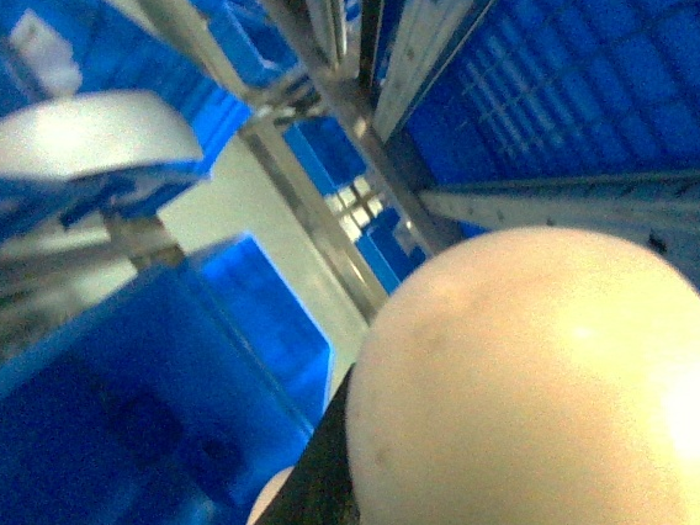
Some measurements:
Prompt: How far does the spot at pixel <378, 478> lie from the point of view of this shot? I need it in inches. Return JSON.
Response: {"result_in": 3}

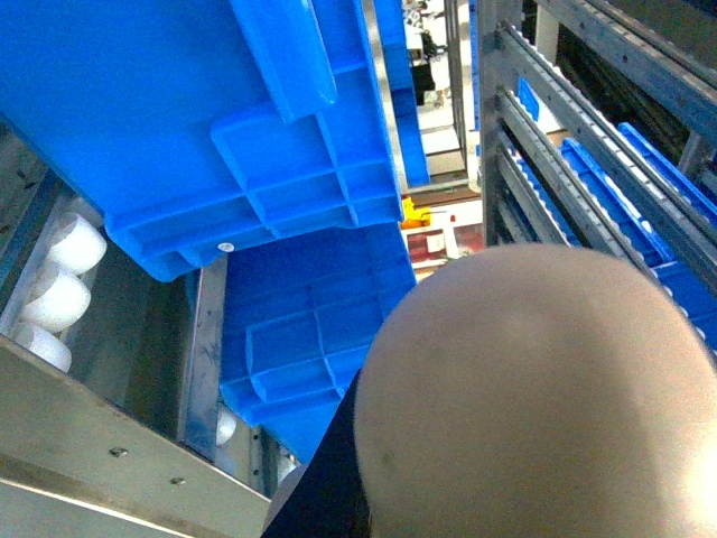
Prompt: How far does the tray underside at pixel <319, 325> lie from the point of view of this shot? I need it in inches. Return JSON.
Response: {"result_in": 14}

